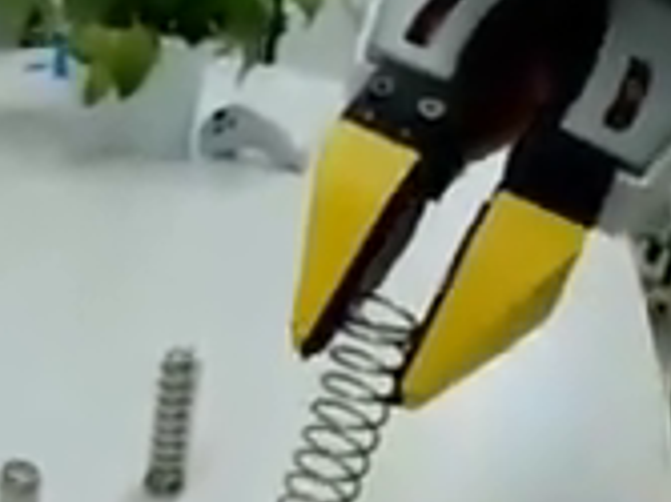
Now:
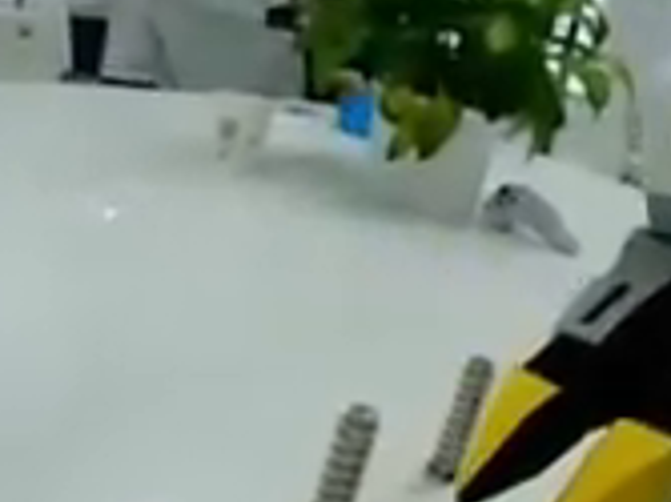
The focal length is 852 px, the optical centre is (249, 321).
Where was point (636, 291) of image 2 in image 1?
moved
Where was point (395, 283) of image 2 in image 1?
[103, 245]
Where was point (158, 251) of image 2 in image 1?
out of view
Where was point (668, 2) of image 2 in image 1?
out of view
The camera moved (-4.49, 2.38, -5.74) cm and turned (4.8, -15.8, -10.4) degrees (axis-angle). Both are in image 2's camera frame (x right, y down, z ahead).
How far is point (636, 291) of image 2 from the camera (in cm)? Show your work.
In image 1: it moved, so can't triangulate
Depth by eye ~ 27.0 cm
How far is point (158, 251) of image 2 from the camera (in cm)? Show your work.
In image 1: out of view, so can't triangulate
Depth by eye ~ 60.0 cm
